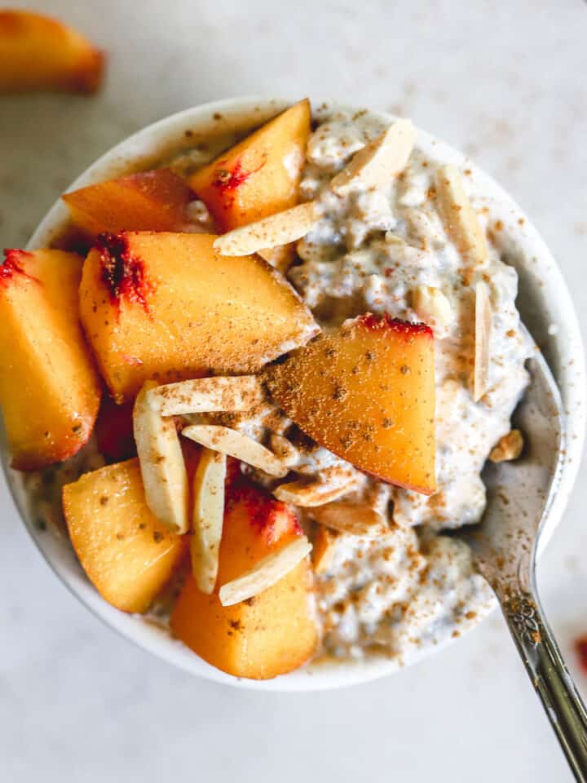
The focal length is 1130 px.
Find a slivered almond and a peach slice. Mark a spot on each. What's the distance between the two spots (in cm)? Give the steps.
Slivered almond: at (161, 462), depth ≈ 19.6 cm
Peach slice: at (183, 310), depth ≈ 19.2 cm
Difference across the image ≈ 2.7 cm
Depth difference = 19.6 − 19.2 = 0.4 cm
Total distance = √(difference across the image² + depth difference²) = √(2.7² + 0.4²) = 2.7 cm
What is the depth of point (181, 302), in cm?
19.2
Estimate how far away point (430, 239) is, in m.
0.200
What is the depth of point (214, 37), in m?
0.249
